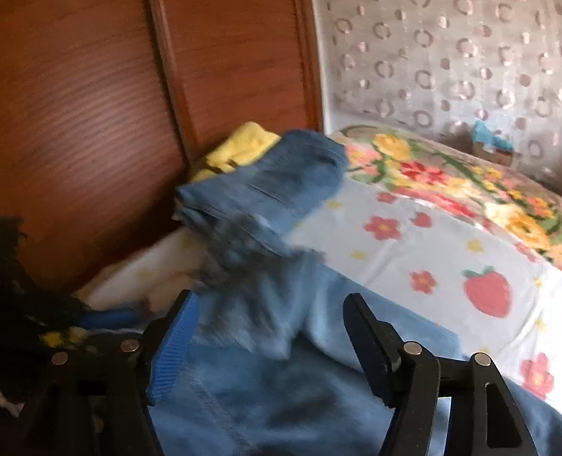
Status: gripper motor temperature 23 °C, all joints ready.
- For my depth test, please say which of pixel 385,249 and pixel 67,149 is the farther object. Reply in plain English.
- Pixel 67,149 is more distant.
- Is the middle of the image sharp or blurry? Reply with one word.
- Blurry
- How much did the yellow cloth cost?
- I can't tell its price from the photo.
- Give the depth of the jeans near 261,284 relative to the camera. Round it. Reply in plain English.
- It's roughly 8 inches from the lens.
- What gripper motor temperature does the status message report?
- 23 °C
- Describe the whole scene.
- Blue denim-like fabric lies on a bed with a white sheet printed with flowers and strawberries, and a yellow cloth is near the wooden panel at the back. A colorful floral fabric runs along the far edge, below a pale curtain with a circle pattern. Black gripper parts show at the bottom of the view.
